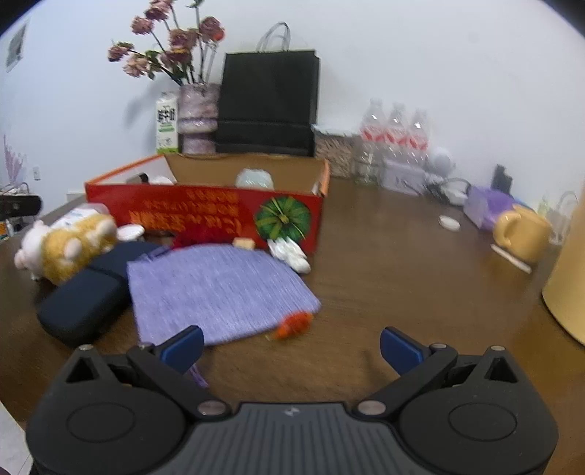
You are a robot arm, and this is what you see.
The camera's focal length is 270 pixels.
From the camera, pixel (359,39) is more distant than pixel (140,186) by 0.270 metres.
The 3D distance between pixel (354,235) and pixel (359,39) comes to 0.629 metres.
Measured point to point, pixel (212,150) and pixel (140,186) are 0.519 metres apart.
In the real scene, pixel (176,323) and pixel (246,317) are separated by 0.055 metres, point to point.
By my estimate, pixel (176,323) is 0.178 metres from the camera.
In this photo, of pixel (354,235) and pixel (246,317), the one closer to the camera is pixel (246,317).
Comparing how far pixel (212,150) and pixel (139,143) are from the camera, the farther is pixel (139,143).
